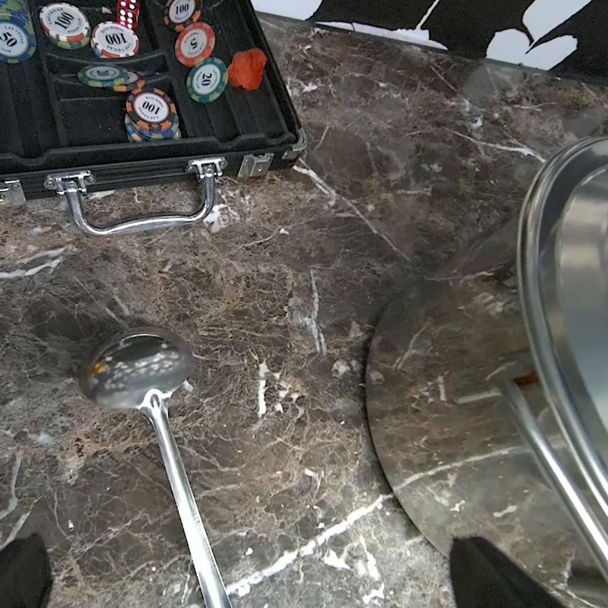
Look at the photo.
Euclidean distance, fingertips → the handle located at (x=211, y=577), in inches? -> 7 in
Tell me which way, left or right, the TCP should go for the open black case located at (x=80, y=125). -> left
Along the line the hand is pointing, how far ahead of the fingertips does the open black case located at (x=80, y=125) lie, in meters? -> 0.30 m
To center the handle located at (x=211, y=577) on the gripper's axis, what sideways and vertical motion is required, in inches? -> 1 in left, then 6 in down
